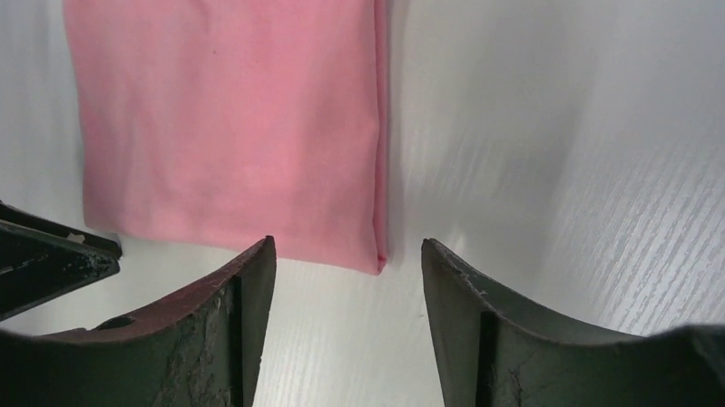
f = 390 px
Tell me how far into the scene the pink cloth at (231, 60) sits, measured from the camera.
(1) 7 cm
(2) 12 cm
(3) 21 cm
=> 3
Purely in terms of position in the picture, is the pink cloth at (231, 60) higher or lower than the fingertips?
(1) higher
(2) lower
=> 1
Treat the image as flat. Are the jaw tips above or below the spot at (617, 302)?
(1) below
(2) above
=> 2
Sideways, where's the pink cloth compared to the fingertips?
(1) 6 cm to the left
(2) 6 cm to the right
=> 1
